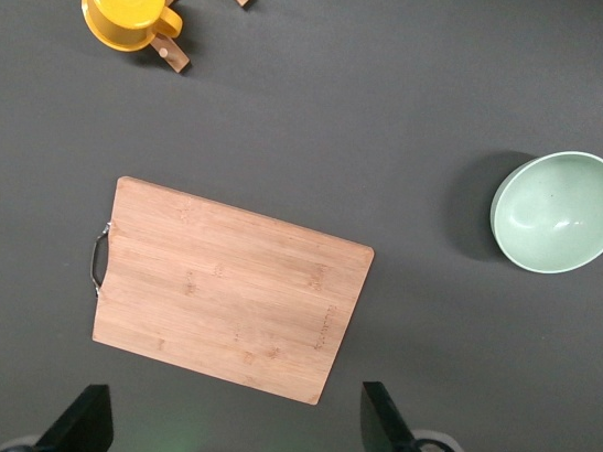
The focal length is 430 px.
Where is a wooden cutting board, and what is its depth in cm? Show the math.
Location: (235, 294)
Edges: (108, 258), (345, 327)
Span in the image = sqrt((345 - 108)^2 + (327 - 258)^2) = 247 px
True span: about 32.5 cm
Depth = focal length * true span / span in the image = 430 * 32.5 / 247 = 56.6 cm
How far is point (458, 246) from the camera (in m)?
0.533
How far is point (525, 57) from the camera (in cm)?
46.7
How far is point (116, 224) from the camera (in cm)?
54.8
